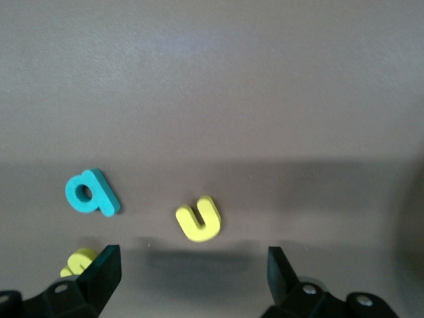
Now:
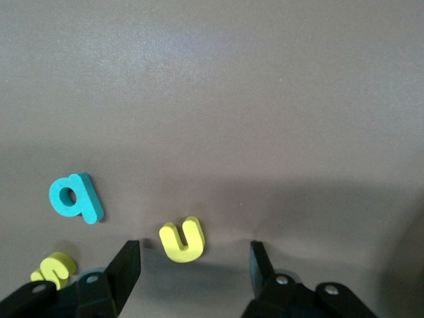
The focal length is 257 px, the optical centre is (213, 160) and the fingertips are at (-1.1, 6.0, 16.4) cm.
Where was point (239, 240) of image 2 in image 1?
[254, 213]
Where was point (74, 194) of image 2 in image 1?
[89, 190]
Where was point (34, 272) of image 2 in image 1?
[63, 269]
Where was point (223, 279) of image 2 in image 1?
[243, 260]
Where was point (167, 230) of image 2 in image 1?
[183, 212]
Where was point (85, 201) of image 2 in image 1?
[100, 195]
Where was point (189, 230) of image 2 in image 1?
[204, 209]
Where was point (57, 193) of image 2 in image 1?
[73, 191]
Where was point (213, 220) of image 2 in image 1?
[226, 196]
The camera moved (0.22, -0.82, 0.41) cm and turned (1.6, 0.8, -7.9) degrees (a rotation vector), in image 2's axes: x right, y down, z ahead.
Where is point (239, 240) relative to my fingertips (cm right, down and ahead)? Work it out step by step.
Match in image 1: (254, 213)
Lens distortion: small
Corrected for the turn = (254, 213) rotated by (-1.6, -0.8, 7.9) degrees = (242, 225)
Disparity in y = 225 - 240 = -15 px
Pixels from centre = 225 - 160 = 65 px
Depth = (focal length × move down - pixels from centre × move ahead) / disparity = (257 × (-0.82) - 65 × 0.41) / (-15) = (-210.74 - 26.65) / (-15) = -237.39 / (-15) = 15.8 cm
Right of the camera = (x - centre x) × depth / focal length = (239 - 213) × 15.8 / 257 = 1.6 cm
Down from the camera = (y - centre y) × depth / focal length = (240 - 160) × 15.8 / 257 = 4.9 cm
Offset = (right, down, depth) - fingertips = (1.6, 4.9, 15.8) - (-1.1, 6.0, 16.4) = (2.7, -1.1, -0.6) cm
If I closed now, would that point be between the fingertips? maybe
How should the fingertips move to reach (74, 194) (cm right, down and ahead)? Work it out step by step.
Match in image 1: (89, 190)
Lens distortion: small
Corrected for the turn = (89, 190) rotated by (-1.6, -0.8, 7.9) degrees = (81, 180)
Disparity in y = 180 - 194 = -14 px
Pixels from centre = 180 - 160 = 20 px
Depth = (focal length × move down - pixels from centre × move ahead) / disparity = (257 × (-0.82) - 20 × 0.41) / (-14) = (-210.74 - 8.2) / (-14) = -218.94 / (-14) = 15.6 cm
Right of the camera = (x - centre x) × depth / focal length = (74 - 213) × 15.6 / 257 = -8.4 cm
Down from the camera = (y - centre y) × depth / focal length = (194 - 160) × 15.6 / 257 = 2.1 cm
Offset = (right, down, depth) - fingertips = (-8.4, 2.1, 15.6) - (-1.1, 6.0, 16.4) = (-7.3, -3.9, -0.8) cm
If I closed now, would that point be between the fingertips? no
